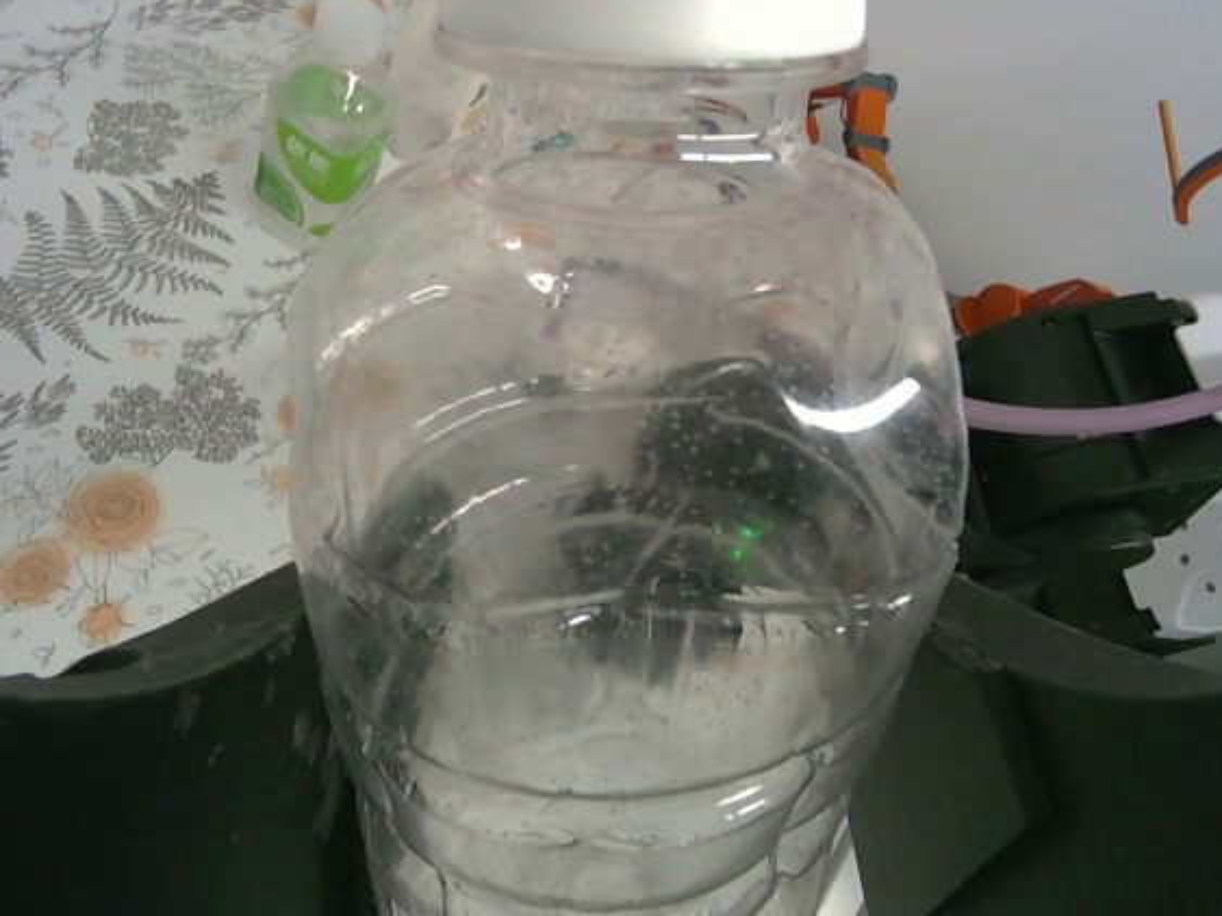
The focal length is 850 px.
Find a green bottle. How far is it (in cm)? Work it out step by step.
Position in the image: (324, 135)
Opposite edges: (265, 105), (389, 127)
Span in the image = sqrt((389 - 265)^2 + (127 - 105)^2) = 126 px
Real span: about 6.4 cm
Distance from the camera = focal length * real span / span in the image = 850 * 6.4 / 126 = 43.2 cm
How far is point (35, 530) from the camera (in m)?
0.39
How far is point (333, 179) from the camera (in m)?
0.46
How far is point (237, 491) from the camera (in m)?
0.44
